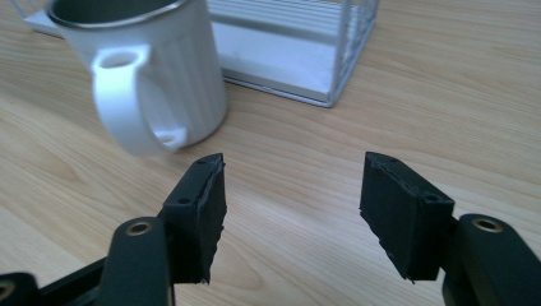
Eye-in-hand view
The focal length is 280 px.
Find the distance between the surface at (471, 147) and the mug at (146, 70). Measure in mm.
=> 221 millimetres
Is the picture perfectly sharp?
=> No, it looks somewhat soft and grainy, with some blur around the mug.
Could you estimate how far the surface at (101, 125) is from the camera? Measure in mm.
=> 239 millimetres
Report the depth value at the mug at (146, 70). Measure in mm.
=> 140 millimetres
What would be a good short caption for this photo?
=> Gripper approaching a mug and wire rack
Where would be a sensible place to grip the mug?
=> By its handle
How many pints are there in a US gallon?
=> Eight pints
